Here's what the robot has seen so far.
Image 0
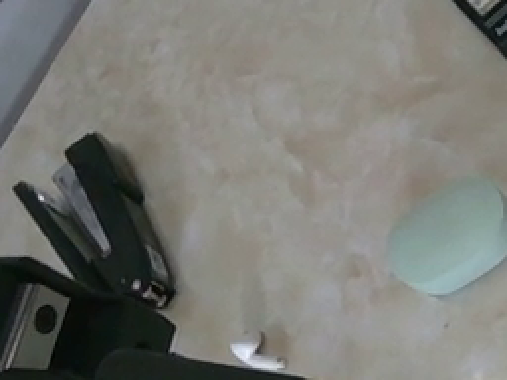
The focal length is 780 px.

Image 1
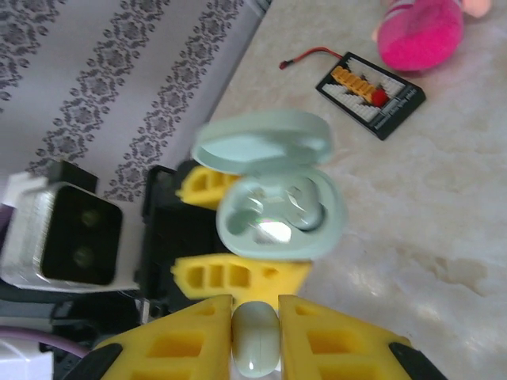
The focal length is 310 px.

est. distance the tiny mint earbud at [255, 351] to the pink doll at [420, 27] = 36.1 centimetres
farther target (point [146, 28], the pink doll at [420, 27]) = point [146, 28]
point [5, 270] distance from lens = 12.1 centimetres
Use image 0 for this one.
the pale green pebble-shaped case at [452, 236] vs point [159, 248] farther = point [159, 248]
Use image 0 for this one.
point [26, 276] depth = 16.6 centimetres
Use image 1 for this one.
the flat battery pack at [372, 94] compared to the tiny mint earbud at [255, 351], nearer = the tiny mint earbud
